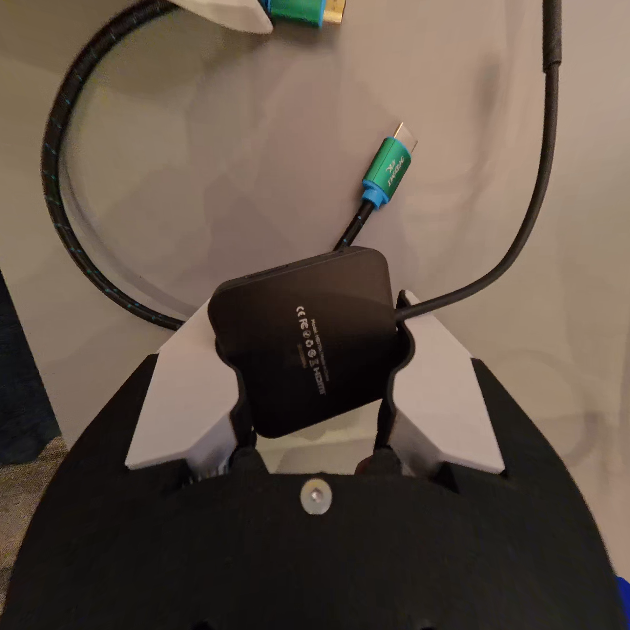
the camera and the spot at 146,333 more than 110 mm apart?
yes
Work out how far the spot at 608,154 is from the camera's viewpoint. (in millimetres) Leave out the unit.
146
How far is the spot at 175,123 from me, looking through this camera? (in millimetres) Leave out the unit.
146
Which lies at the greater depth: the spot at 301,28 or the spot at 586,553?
spot at 301,28
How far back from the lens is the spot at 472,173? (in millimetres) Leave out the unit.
149
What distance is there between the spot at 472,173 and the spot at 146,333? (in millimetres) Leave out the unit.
214
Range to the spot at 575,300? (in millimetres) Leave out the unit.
159
